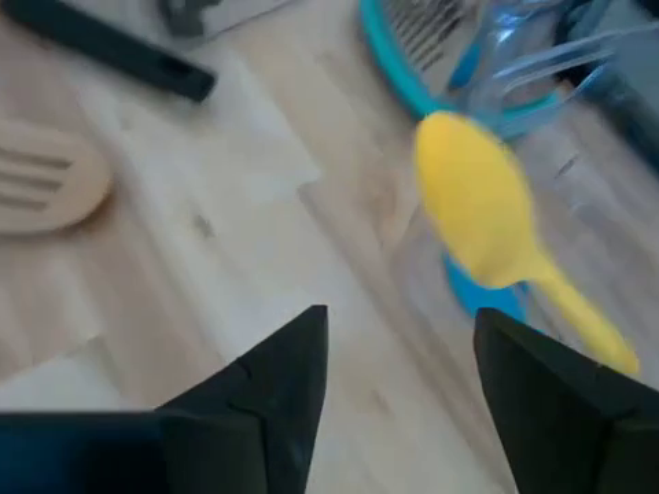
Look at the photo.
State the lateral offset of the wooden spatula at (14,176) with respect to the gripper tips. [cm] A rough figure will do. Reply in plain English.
The left/right displacement of the wooden spatula at (14,176) relative to the tool tip is 17 cm to the left.

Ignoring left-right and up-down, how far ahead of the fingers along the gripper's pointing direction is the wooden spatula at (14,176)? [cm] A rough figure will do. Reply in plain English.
Along where the gripper points, the separation between its tips and the wooden spatula at (14,176) is 11 cm.

